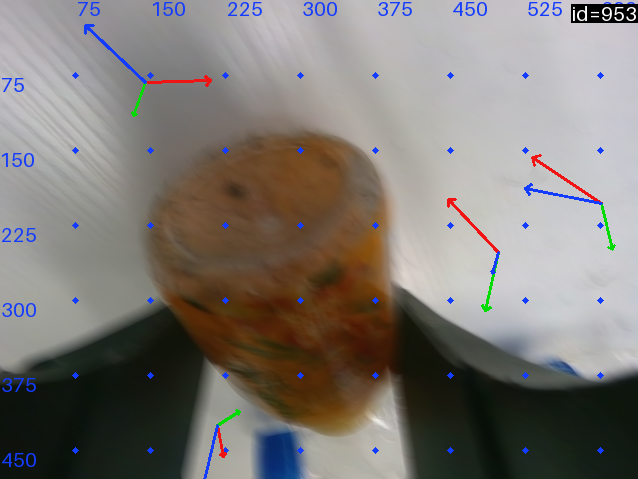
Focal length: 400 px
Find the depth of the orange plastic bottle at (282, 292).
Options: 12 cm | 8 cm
8 cm
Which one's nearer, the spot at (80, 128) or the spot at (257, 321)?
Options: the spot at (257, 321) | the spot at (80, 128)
the spot at (257, 321)
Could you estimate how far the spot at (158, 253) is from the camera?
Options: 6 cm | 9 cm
9 cm
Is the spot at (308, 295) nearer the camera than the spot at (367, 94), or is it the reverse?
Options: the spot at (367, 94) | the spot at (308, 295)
the spot at (308, 295)
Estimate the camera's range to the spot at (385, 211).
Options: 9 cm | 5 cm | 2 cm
9 cm
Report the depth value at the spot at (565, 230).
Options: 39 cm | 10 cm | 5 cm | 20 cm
20 cm
